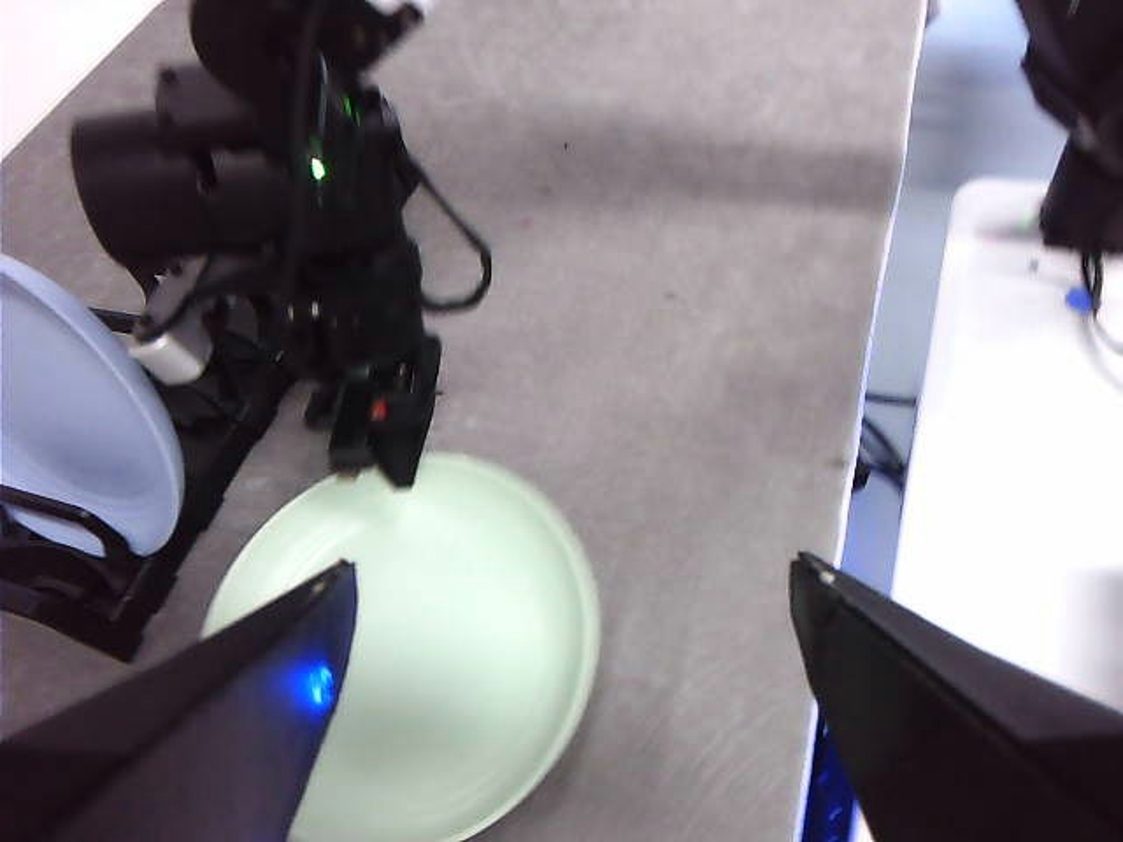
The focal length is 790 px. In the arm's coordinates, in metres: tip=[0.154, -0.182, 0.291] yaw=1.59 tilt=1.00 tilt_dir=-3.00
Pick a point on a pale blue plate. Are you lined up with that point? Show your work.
Pale blue plate: at (79, 423)
Spot straight below the gripper: below the image
Error right in the image ≈ -0.315 m
Error up in the image ≈ 0.214 m
Image right, in the arm's axes = (cos(yaw), sin(yaw)) = (cos(1.59), sin(1.59)) = (-0.019, 1.000)
Image up, in the arm's axes = (-sin(yaw), cos(yaw)) = (-1.000, -0.019)
Move = error right × image right + error up × image up = -0.315 × (-0.019, 1.000) + 0.214 × (-1.000, -0.019) = (-0.208, -0.319) m
New position = tip + move = (0.154, -0.182) + (-0.208, -0.319) = (-0.054, -0.501) m
Distance to move = √((-0.208)² + (-0.319)²) = 0.381 m
Lined up (within 0.02 m)? 0.381 ≥ 0.02, so no
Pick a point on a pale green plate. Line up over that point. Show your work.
Pale green plate: at (430, 641)
Spot straight below the gripper: below the image
Error right in the image ≈ -0.132 m
Error up in the image ≈ 0.108 m
Image right, in the arm's axes = (cos(yaw), sin(yaw)) = (cos(1.59), sin(1.59)) = (-0.019, 1.000)
Image up, in the arm's axes = (-sin(yaw), cos(yaw)) = (-1.000, -0.019)
Move = error right × image right + error up × image up = -0.132 × (-0.019, 1.000) + 0.108 × (-1.000, -0.019) = (-0.105, -0.134) m
New position = tip + move = (0.154, -0.182) + (-0.105, -0.134) = (0.049, -0.316) m
Distance to move = √((-0.105)² + (-0.134)²) = 0.170 m
Lined up already (within 0.02 m)? 0.170 ≥ 0.02, so no
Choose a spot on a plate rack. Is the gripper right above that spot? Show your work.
Plate rack: at (106, 588)
Spot straight below the gripper: below the image
Error right in the image ≈ -0.314 m
Error up in the image ≈ 0.142 m
Image right, in the arm's axes = (cos(yaw), sin(yaw)) = (cos(1.59), sin(1.59)) = (-0.019, 1.000)
Image up, in the arm's axes = (-sin(yaw), cos(yaw)) = (-1.000, -0.019)
Move = error right × image right + error up × image up = -0.314 × (-0.019, 1.000) + 0.142 × (-1.000, -0.019) = (-0.136, -0.317) m
New position = tip + move = (0.154, -0.182) + (-0.136, -0.317) = (0.018, -0.499) m
Distance to move = √((-0.136)² + (-0.317)²) = 0.345 m
Lined up (within 0.02 m)? 0.345 ≥ 0.02, so no
